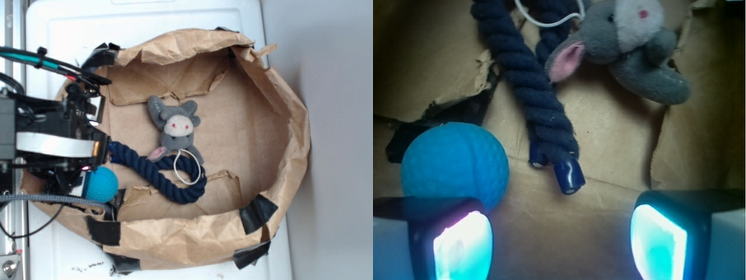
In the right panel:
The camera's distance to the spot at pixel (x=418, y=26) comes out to 112mm.
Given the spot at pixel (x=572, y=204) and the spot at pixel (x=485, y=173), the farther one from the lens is the spot at pixel (x=572, y=204).
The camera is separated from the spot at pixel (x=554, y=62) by 96mm.
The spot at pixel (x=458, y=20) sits 114mm from the camera.
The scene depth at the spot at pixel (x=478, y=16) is 95mm.
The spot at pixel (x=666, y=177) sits 113mm from the camera.
